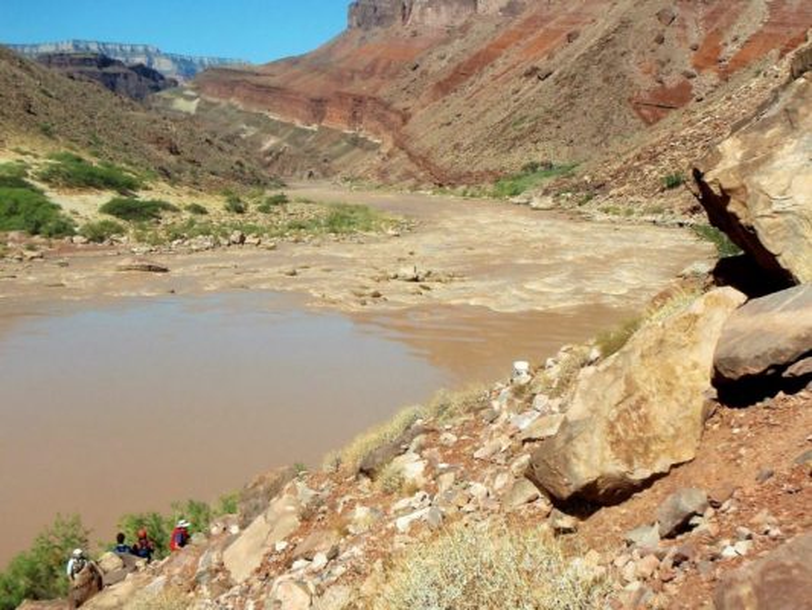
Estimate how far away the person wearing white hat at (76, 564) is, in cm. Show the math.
Opposite edges: (82, 549), (68, 579)
Physical size ≈ 32.0 cm
Size in pixels = √((82 - 68)² + (579 - 549)²) = 33 px
Focal length ≈ 760 px
Depth = focal length · physical size / size in pixels = 760 · 32.0 / 33 = 737.0 cm
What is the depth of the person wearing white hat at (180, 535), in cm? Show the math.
Opposite edges: (182, 519), (177, 550)
Physical size ≈ 32.7 cm
Size in pixels = √((182 - 177)² + (550 - 519)²) = 31 px
Depth = focal length · physical size / size in pixels = 760 · 32.7 / 31 = 801.7 cm
